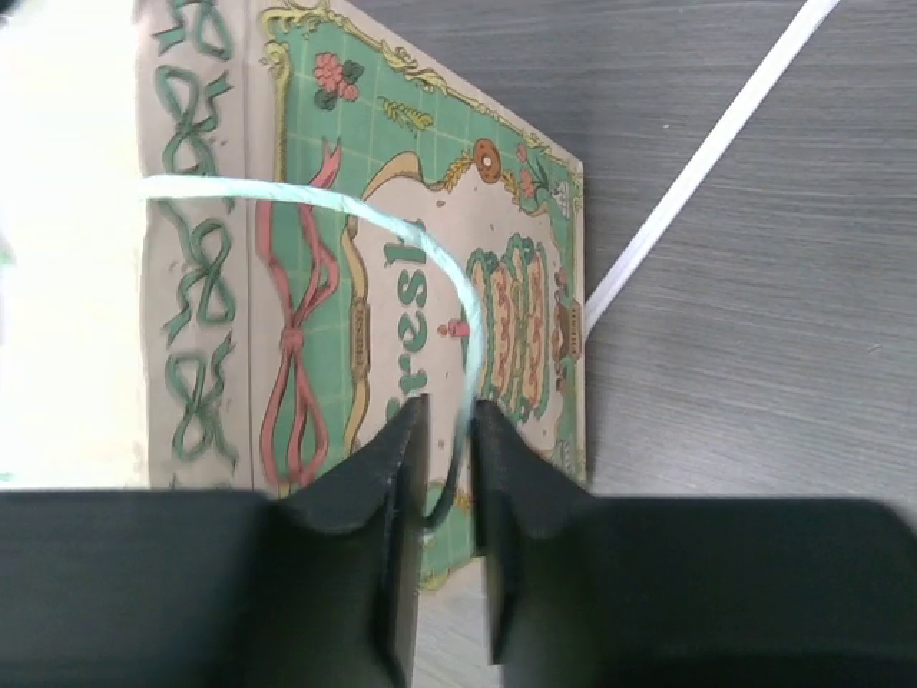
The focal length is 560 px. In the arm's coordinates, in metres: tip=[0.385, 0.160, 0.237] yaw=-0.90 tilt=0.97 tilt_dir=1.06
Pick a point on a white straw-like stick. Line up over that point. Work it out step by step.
White straw-like stick: pixel (635, 251)
Where the gripper would land: (630, 372)
Gap right in the image ≈ 0.003 m
Gap up in the image ≈ 0.073 m
Image right, in the arm's axes = (cos(yaw), sin(yaw)) = (cos(-0.90), sin(-0.90)) = (0.622, -0.783)
Image up, in the arm's axes = (-sin(yaw), cos(yaw)) = (0.783, 0.622)
Move = gap right × image right + gap up × image up = 0.003 × (0.622, -0.783) + 0.073 × (0.783, 0.622) = (0.059, 0.043) m
Target = tip + move = (0.385, 0.160) + (0.059, 0.043) = (0.444, 0.203) m
Distance to move = √(0.059² + 0.043²) = 0.073 m
Lined up already (within 0.02 m)? 0.073 ≥ 0.02, so no
